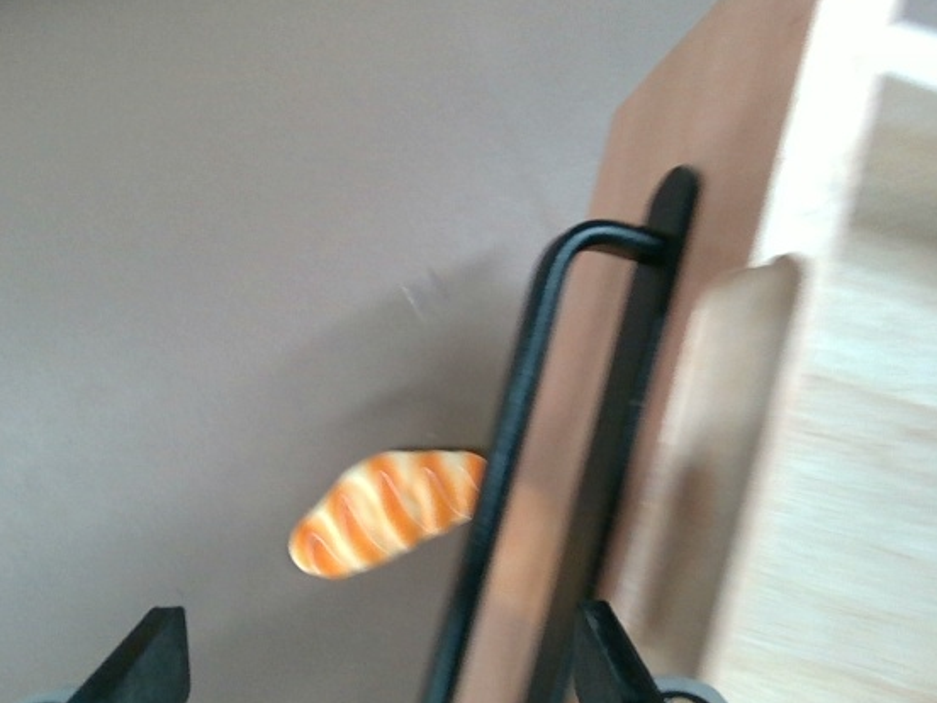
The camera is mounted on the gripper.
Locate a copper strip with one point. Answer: not in the image
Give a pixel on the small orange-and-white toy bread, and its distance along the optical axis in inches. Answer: (384, 511), 16 inches
